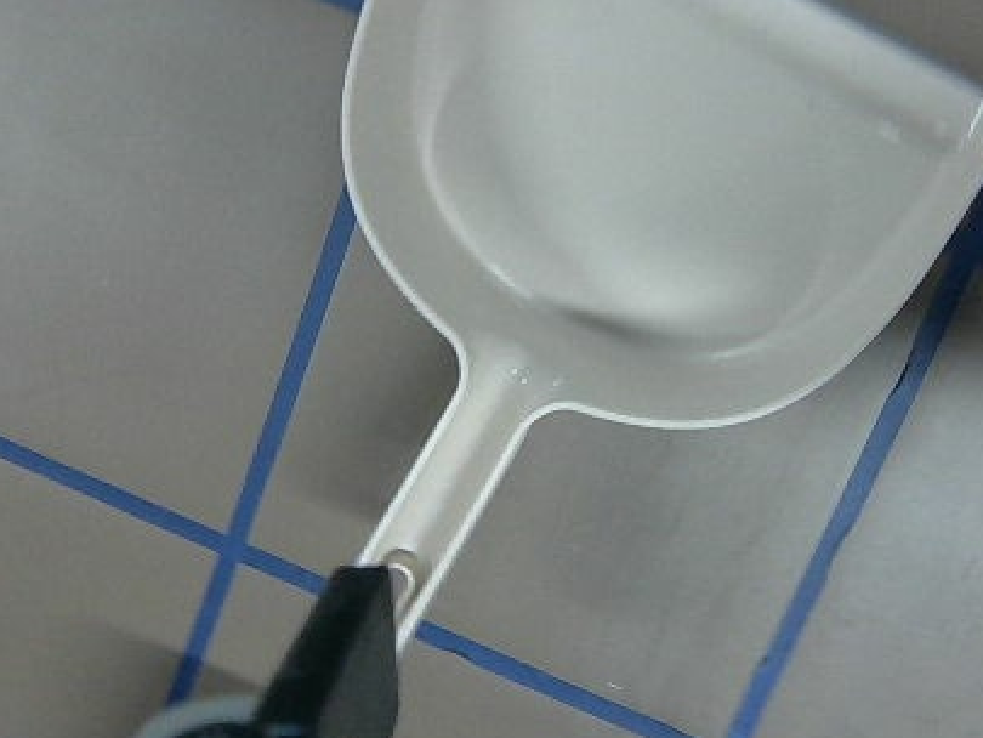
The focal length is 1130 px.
If the hand keeps moving straight where it points, how far until the fingertips are level with the dustpan handle (cm)? Reply in plain English.
=> In the gripper's forward direction, the gap from the tips to the dustpan handle measures 22.4 centimetres.
Where does the dustpan handle sit laterally compared with the fingertips (cm)? Reply in plain English.
=> The off-center distance of the dustpan handle from the gripper centerline is 8.5 centimetres to the left.
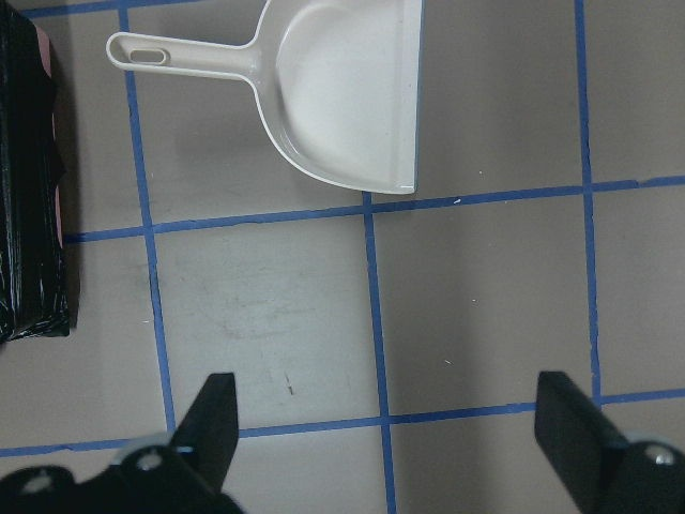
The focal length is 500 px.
If the hand keeps moving straight where it points, how far until the fingertips are level with the dustpan handle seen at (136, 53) (cm)? Reply in plain English.
=> In the gripper's forward direction, the gap from the tips to the dustpan handle measures 32.6 centimetres.
Where does the dustpan handle sit laterally compared with the fingertips (cm)? Reply in plain English.
=> The off-center distance of the dustpan handle from the gripper centerline is 21.3 centimetres to the left.
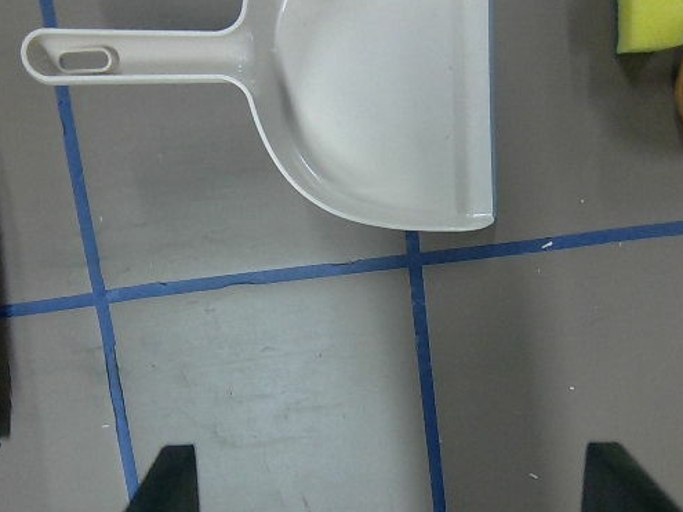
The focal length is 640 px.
If the hand keeps moving straight where it points, how far until the fingertips are level with the dustpan handle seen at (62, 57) (cm)? Reply in plain English.
=> In the gripper's forward direction, the gap from the tips to the dustpan handle measures 25.7 centimetres.
Where does the dustpan handle sit laterally compared with the fingertips (cm)? Reply in plain English.
=> The off-center distance of the dustpan handle from the gripper centerline is 18.7 centimetres to the left.
